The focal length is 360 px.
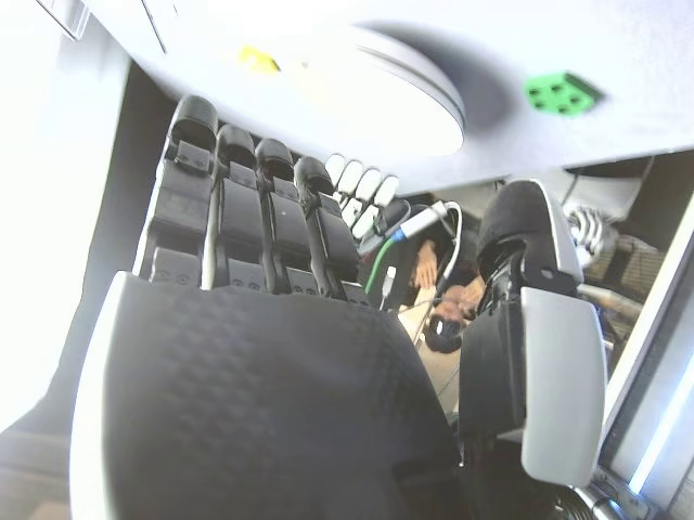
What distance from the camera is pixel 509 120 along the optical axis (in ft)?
1.21

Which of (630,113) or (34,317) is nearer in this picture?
(630,113)

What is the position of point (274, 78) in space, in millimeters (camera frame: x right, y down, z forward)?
(-114, -289, 497)

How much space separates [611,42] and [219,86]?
2.008ft

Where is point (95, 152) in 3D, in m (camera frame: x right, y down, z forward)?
(-0.458, -0.235, 0.619)

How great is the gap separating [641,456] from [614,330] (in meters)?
1.52

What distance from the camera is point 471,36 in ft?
0.88

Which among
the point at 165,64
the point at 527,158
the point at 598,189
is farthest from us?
the point at 598,189

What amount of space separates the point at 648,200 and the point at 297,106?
0.98 m

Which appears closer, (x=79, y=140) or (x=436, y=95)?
(x=436, y=95)

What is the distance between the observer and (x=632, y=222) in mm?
994

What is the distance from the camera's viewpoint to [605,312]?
1.70m

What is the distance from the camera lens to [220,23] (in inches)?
15.56

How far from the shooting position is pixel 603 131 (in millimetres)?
321

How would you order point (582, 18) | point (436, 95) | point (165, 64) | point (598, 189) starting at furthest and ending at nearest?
point (598, 189), point (165, 64), point (436, 95), point (582, 18)

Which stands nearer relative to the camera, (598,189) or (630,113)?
(630,113)

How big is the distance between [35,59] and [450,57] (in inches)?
21.64

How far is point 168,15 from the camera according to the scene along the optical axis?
424 mm

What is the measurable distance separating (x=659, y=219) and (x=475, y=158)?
86.6 centimetres

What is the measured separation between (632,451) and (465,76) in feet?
1.57

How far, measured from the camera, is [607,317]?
1713mm

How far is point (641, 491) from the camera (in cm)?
41.3

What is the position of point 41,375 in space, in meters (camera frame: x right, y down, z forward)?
(-0.569, 0.162, 0.632)
